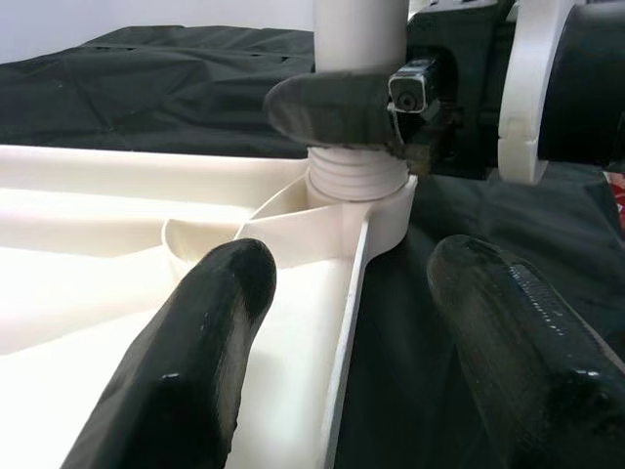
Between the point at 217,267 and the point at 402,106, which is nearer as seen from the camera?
the point at 217,267

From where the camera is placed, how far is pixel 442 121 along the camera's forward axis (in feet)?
0.423

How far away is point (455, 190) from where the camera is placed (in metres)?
0.253

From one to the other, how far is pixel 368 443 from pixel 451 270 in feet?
0.262

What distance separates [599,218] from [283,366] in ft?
0.664

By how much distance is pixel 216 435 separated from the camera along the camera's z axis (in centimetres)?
6.1

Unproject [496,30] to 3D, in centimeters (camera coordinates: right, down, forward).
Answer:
(5.2, -5.8, 11.2)

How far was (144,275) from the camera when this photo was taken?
6.68 inches

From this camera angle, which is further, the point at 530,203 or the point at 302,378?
the point at 530,203

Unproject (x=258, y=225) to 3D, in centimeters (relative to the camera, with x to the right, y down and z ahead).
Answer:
(-2.3, -0.4, 16.8)

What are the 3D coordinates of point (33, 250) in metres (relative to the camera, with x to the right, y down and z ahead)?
(-0.148, 0.008, 0.210)

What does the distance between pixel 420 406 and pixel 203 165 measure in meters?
0.152

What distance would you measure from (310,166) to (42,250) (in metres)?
0.149

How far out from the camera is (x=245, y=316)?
0.077 metres

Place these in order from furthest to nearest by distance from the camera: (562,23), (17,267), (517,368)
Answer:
(17,267) > (562,23) > (517,368)

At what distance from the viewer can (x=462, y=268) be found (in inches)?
3.25

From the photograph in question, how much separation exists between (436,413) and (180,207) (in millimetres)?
158

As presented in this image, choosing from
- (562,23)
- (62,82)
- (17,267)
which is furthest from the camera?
(62,82)

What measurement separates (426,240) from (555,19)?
0.129m

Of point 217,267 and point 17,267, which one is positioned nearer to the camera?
point 217,267

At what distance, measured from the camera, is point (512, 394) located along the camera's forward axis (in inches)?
2.47

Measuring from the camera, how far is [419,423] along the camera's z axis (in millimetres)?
141

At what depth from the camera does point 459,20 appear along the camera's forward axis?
11.5 centimetres
